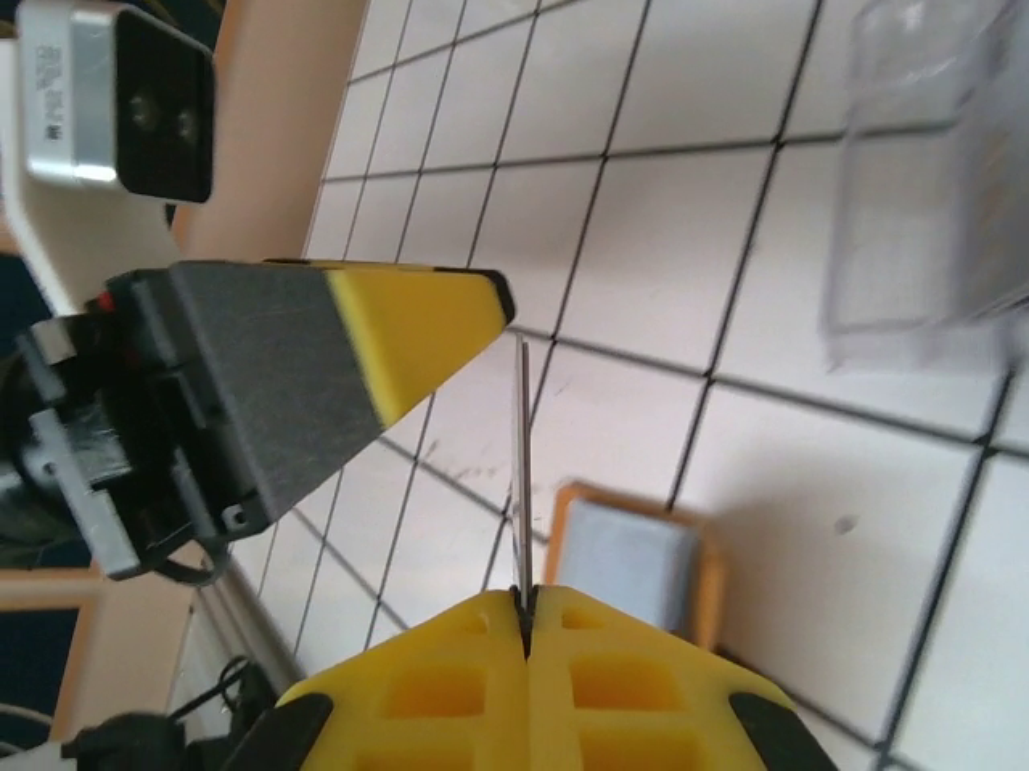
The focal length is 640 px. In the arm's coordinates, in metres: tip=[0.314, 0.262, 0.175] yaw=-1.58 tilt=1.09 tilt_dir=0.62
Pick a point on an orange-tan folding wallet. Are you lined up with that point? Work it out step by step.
Orange-tan folding wallet: at (631, 554)
Spot straight below the gripper: (920, 611)
Offset right in the image: about -0.103 m
Offset up in the image: about 0.024 m
Image right, in the arm's axes = (cos(yaw), sin(yaw)) = (cos(-1.58), sin(-1.58)) = (-0.009, -1.000)
Image up, in the arm's axes = (-sin(yaw), cos(yaw)) = (1.000, -0.009)
Move = offset right * image right + offset up * image up = -0.103 * (-0.009, -1.000) + 0.024 * (1.000, -0.009) = (0.025, 0.103) m
Goal = tip + move = (0.314, 0.262) + (0.025, 0.103) = (0.339, 0.365) m
Length of the move = sqrt(0.025^2 + 0.103^2) = 0.106 m
Lined up (within 0.02 m)? 0.106 >= 0.02, so no
